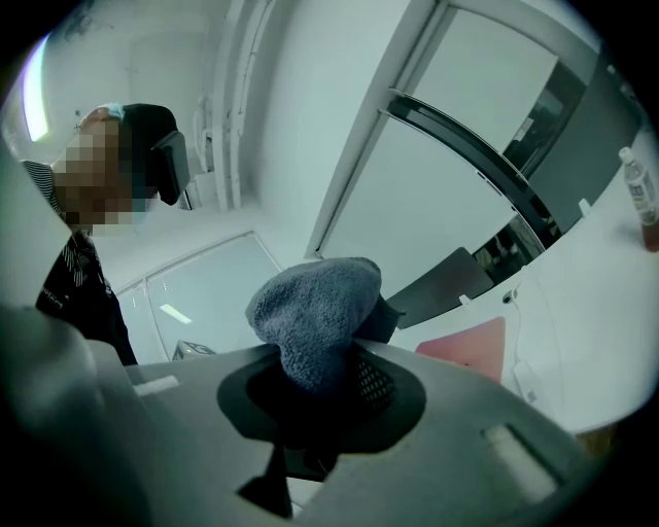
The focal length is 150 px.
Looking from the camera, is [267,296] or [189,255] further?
[189,255]

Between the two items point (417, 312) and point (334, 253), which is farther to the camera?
point (334, 253)

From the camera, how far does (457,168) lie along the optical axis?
50.1cm

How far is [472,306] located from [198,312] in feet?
4.867

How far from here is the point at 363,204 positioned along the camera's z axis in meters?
0.871

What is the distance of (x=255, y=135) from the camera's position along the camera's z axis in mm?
1068

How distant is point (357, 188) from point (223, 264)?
1061 millimetres

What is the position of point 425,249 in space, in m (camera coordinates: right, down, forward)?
(0.483, -0.058, 0.728)

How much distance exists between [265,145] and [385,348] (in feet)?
4.901

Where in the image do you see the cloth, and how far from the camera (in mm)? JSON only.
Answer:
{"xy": [314, 314], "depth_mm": 90}

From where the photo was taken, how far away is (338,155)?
26.82 inches

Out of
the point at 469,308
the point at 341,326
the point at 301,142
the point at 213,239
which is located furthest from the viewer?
the point at 213,239

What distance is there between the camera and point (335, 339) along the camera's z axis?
3.37 inches

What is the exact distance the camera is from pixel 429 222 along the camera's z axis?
2.202ft

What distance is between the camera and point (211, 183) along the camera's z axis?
3.833 ft

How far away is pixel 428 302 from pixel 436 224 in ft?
1.310

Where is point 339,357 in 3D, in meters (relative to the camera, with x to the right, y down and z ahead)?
(0.005, 0.058, 0.086)

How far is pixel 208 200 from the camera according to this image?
125.5cm
